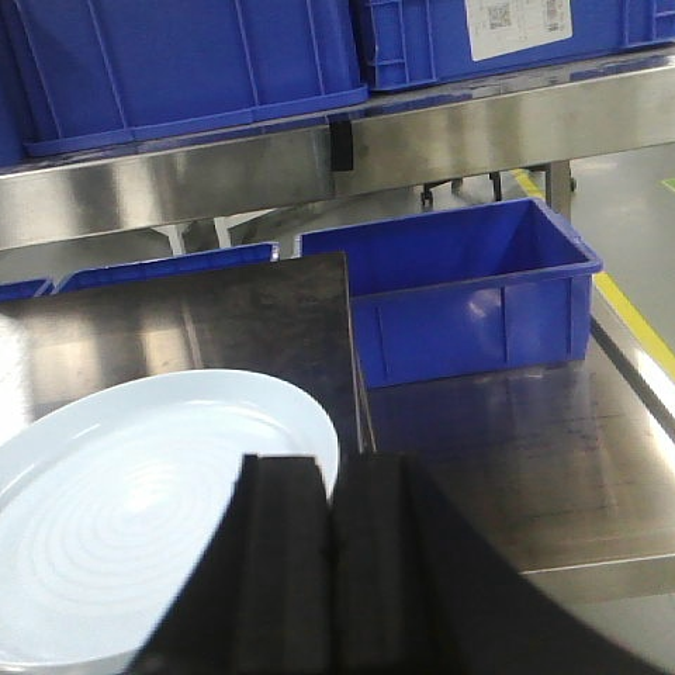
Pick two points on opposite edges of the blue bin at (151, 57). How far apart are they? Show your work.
True size ≈ 30.3 cm
Edges: (25, 77), (350, 27)
Size in the image = √((350 - 25)² + (77 - 27)²) = 329 px
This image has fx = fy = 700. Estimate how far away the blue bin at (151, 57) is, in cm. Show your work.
Depth = focal length · true size / size in the image = 700 · 30.3 / 329 = 64.5 cm
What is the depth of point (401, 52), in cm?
66.1
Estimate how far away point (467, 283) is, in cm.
106.9
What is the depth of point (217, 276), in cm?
57.3
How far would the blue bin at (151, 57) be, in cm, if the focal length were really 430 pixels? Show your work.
Depth = focal length · true size / size in the image = 430 · 30.3 / 329 = 39.6 cm
